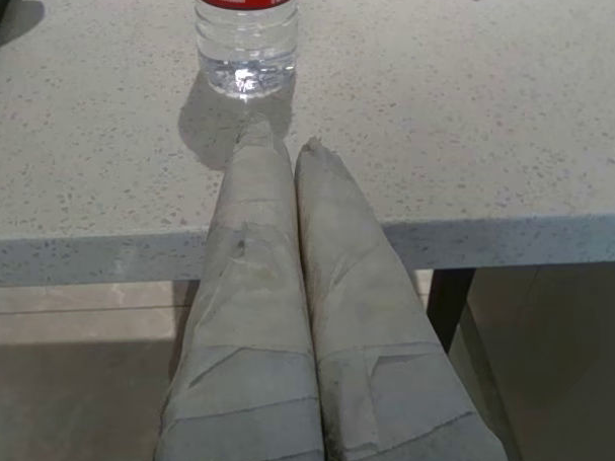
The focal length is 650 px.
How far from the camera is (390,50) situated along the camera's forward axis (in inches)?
16.38

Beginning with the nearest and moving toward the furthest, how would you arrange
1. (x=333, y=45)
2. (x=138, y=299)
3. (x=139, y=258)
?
1. (x=139, y=258)
2. (x=333, y=45)
3. (x=138, y=299)

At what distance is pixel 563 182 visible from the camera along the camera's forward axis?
1.102ft

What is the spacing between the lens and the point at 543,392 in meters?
1.10

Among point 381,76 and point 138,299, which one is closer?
point 381,76

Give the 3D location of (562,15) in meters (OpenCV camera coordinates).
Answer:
(0.170, -0.145, 0.455)

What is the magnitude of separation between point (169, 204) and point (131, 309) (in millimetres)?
1086

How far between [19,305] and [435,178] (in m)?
1.20

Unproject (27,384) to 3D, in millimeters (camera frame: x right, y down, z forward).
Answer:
(-538, 296, 1212)

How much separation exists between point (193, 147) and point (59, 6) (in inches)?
7.26

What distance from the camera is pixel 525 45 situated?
0.43 metres

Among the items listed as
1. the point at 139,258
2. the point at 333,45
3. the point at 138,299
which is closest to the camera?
the point at 139,258

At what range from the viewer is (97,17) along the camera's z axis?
429mm

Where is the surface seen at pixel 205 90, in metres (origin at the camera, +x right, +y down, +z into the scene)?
(-0.061, -0.083, 0.381)

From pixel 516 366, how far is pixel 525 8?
0.85 meters

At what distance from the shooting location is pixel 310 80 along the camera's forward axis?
390 millimetres

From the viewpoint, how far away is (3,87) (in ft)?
1.21

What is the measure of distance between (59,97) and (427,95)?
0.21m

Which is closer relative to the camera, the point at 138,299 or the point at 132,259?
the point at 132,259

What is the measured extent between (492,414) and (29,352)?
0.89 m

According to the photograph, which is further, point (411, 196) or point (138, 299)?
point (138, 299)

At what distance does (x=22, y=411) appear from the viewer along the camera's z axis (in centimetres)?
117.9

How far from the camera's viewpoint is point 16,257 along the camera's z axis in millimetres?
301
